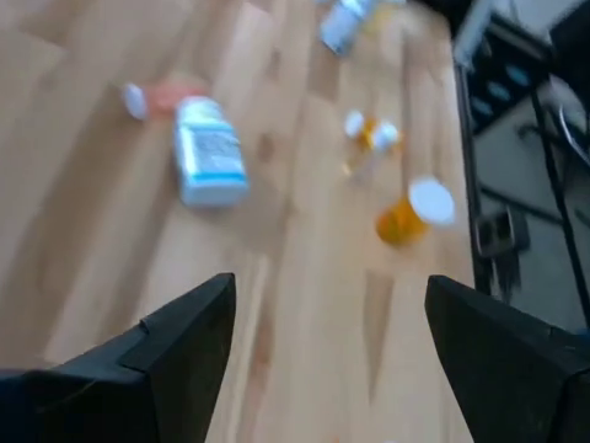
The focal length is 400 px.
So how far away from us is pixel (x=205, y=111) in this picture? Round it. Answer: 13 inches
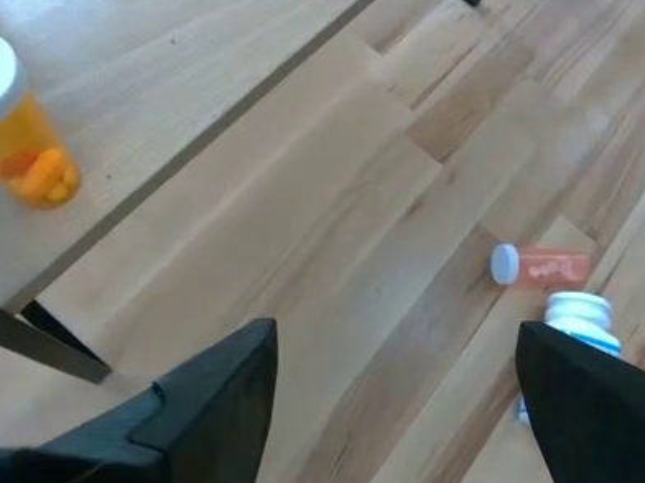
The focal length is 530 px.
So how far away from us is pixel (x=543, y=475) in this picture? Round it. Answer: 12 inches
